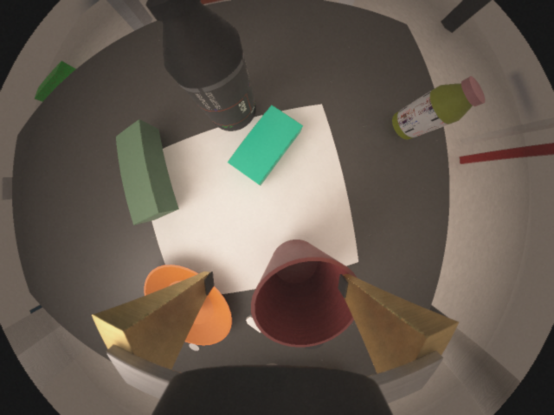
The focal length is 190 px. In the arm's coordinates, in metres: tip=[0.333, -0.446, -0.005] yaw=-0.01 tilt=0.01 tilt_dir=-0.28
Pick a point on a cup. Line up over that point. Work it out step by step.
Cup: pixel (300, 296)
Where the gripper would land: (276, 259)
Error right in the image ~ 0.031 m
Error up in the image ~ -0.057 m
Image right, in the arm's axes = (cos(yaw), sin(yaw)) = (cos(-0.01), sin(-0.01)) = (1.000, -0.010)
Image up, in the arm's axes = (-sin(yaw), cos(yaw)) = (0.010, 1.000)
Move = error right * image right + error up * image up = 0.031 * (1.000, -0.010) + (-0.057) * (0.010, 1.000) = (0.030, -0.057) m
Target = tip + move = (0.333, -0.446) + (0.030, -0.057) = (0.363, -0.503) m
Length of the move = sqrt(0.030**2 + (-0.057)**2) = 0.064 m
Lined up before the move (within 0.02 m)? 0.064 >= 0.02, so no
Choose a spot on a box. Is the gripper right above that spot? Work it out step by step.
Box: pixel (265, 144)
Where the gripper would land: (276, 259)
Error right in the image ~ -0.014 m
Error up in the image ~ 0.120 m
Image right, in the arm's axes = (cos(yaw), sin(yaw)) = (cos(-0.01), sin(-0.01)) = (1.000, -0.010)
Image up, in the arm's axes = (-sin(yaw), cos(yaw)) = (0.010, 1.000)
Move = error right * image right + error up * image up = -0.014 * (1.000, -0.010) + 0.120 * (0.010, 1.000) = (-0.013, 0.120) m
Target = tip + move = (0.333, -0.446) + (-0.013, 0.120) = (0.320, -0.326) m
Length of the move = sqrt((-0.013)**2 + 0.120**2) = 0.121 m
Lined up (within 0.02 m)? 0.121 >= 0.02, so no
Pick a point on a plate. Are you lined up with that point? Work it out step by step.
Plate: pixel (210, 313)
Where the gripper would land: (276, 259)
Error right in the image ~ -0.097 m
Error up in the image ~ -0.114 m
Image right, in the arm's axes = (cos(yaw), sin(yaw)) = (cos(-0.01), sin(-0.01)) = (1.000, -0.010)
Image up, in the arm's axes = (-sin(yaw), cos(yaw)) = (0.010, 1.000)
Move = error right * image right + error up * image up = -0.097 * (1.000, -0.010) + (-0.114) * (0.010, 1.000) = (-0.098, -0.113) m
Target = tip + move = (0.333, -0.446) + (-0.098, -0.113) = (0.235, -0.559) m
Length of the move = sqrt((-0.098)**2 + (-0.113)**2) = 0.150 m
Lined up (within 0.02 m)? 0.150 >= 0.02, so no
